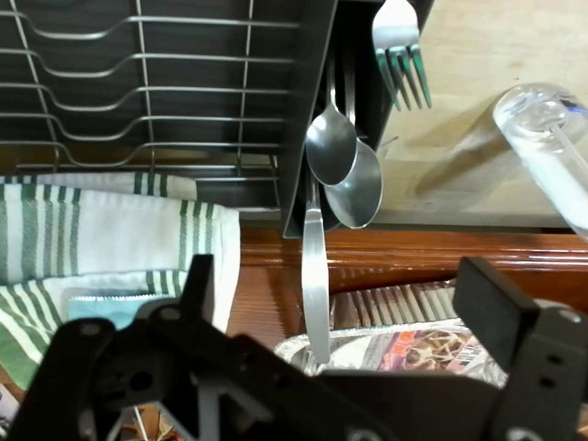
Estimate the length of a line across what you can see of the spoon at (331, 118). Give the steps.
Real span ≈ 9.8 cm
Edges: (331, 43), (331, 184)
Span in the image = 184 - 43 = 141 px
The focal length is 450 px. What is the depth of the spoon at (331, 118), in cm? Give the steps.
Depth = focal length × real span / span in the image = 450 × 9.8 / 141 = 31.3 cm
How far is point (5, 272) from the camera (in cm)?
38.1
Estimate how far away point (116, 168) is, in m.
0.429
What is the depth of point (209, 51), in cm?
37.3
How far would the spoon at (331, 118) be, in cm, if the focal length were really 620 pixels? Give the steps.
Depth = focal length × real span / span in the image = 620 × 9.8 / 141 = 43.1 cm
